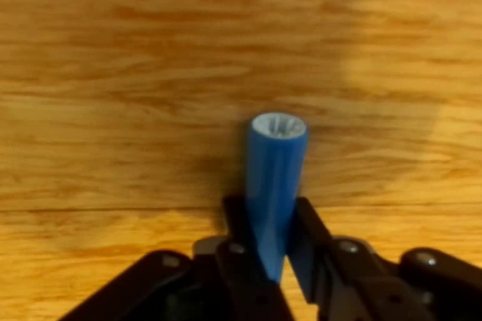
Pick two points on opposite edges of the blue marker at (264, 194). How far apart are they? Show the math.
True size: about 1.6 cm
Opposite edges: (244, 191), (295, 200)
Apparent size = sqrt((295 - 244)^2 + (200 - 191)^2) = 52 px
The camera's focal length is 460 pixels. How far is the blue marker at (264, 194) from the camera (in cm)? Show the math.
Distance from the camera = focal length * true size / apparent size = 460 * 1.6 / 52 = 14.2 cm
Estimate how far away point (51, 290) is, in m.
0.185
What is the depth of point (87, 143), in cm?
14.6
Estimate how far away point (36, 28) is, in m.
0.123
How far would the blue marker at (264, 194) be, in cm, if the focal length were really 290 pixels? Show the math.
Distance from the camera = focal length * true size / apparent size = 290 * 1.6 / 52 = 8.9 cm
